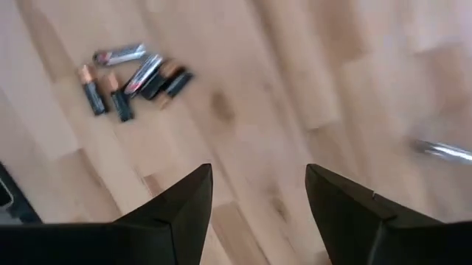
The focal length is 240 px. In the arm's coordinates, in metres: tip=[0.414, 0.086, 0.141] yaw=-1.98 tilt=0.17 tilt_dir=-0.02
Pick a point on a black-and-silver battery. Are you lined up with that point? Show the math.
Black-and-silver battery: pixel (107, 58)
Going straight down, the gripper lands at: (260, 123)
Offset right in the picture ≈ -0.150 m
Offset up in the picture ≈ 0.064 m
Picture right, in the arm's axes = (cos(yaw), sin(yaw)) = (cos(-1.98), sin(-1.98)) = (-0.398, -0.917)
Picture up, in the arm's axes = (-sin(yaw), cos(yaw)) = (0.917, -0.398)
Move = offset right · picture right + offset up · picture up = -0.150 · (-0.398, -0.917) + 0.064 · (0.917, -0.398) = (0.118, 0.112) m
Goal = tip + move = (0.414, 0.086) + (0.118, 0.112) = (0.532, 0.198) m
Length of the move = √(0.118² + 0.112²) = 0.163 m
Lined up (within 0.02 m)? 0.163 ≥ 0.02, so no
